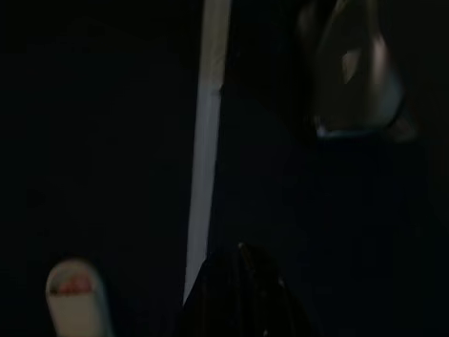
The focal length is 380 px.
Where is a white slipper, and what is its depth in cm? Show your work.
Pixel: (79, 314)
Edges: (53, 321), (107, 306)
Span in the image = √((107 - 53)² + (321 - 306)²) = 56 px
Physical span ≈ 9.5 cm
Depth = focal length · physical span / span in the image = 380 · 9.5 / 56 = 64.5 cm
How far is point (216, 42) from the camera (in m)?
0.49
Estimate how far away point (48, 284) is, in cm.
63.3
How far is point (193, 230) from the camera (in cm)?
60.3
